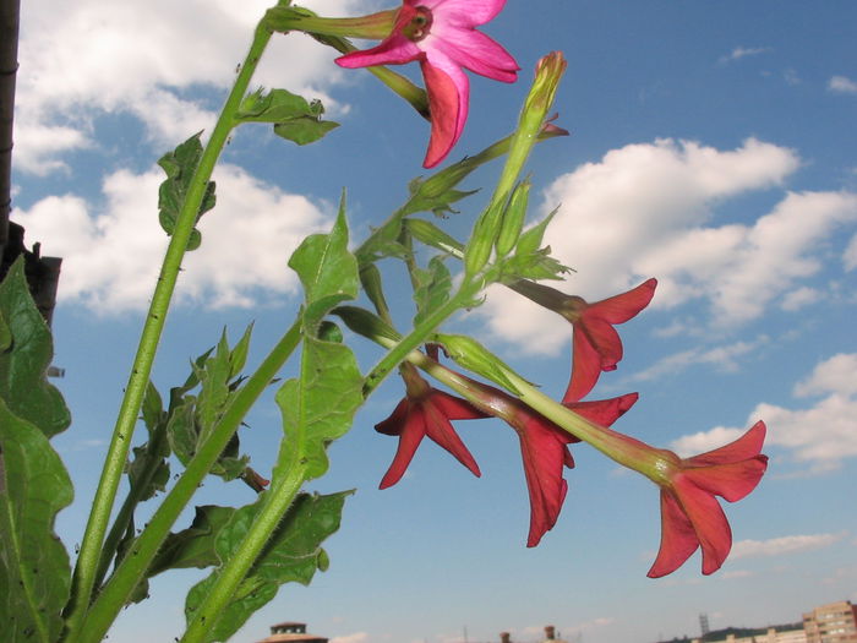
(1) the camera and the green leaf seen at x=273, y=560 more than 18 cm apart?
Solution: Yes
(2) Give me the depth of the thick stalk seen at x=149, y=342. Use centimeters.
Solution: 30.5
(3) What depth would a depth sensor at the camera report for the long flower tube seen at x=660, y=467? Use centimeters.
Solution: 31.6
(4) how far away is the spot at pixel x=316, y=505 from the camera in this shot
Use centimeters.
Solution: 31.2
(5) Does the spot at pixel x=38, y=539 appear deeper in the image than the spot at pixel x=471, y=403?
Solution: No
